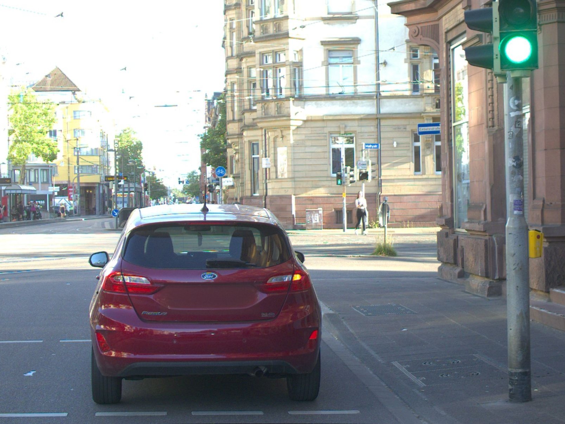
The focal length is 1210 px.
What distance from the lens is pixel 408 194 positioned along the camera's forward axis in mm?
58621

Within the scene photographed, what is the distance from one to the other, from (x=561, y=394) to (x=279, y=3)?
172ft

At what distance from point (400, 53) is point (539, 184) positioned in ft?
148

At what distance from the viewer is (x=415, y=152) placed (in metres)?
58.6

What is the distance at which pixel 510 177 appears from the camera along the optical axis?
1608 centimetres

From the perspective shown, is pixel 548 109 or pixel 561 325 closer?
pixel 561 325

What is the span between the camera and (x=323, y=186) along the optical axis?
194 feet

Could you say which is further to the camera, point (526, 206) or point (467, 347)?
point (526, 206)

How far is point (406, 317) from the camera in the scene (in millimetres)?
14534

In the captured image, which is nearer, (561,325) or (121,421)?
(121,421)

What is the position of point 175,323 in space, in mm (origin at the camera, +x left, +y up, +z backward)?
(720, -749, -8159)

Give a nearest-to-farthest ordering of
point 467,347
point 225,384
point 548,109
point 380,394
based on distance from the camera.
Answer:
point 225,384, point 380,394, point 467,347, point 548,109

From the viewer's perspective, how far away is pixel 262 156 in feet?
217

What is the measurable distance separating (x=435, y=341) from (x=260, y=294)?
15.4 feet

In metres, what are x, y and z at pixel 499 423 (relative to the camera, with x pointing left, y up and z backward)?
(-1.47, -1.42, -8.23)

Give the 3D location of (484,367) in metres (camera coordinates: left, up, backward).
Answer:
(-1.78, -1.36, -10.71)

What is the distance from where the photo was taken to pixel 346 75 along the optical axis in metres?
59.4

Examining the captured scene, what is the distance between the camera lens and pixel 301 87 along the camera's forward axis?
192 feet

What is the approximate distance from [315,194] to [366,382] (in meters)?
48.9

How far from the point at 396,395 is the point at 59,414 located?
8.89 feet

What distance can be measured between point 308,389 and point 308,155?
50753mm

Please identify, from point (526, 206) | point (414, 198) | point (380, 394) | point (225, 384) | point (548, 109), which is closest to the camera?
point (225, 384)

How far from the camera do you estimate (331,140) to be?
59.0 m
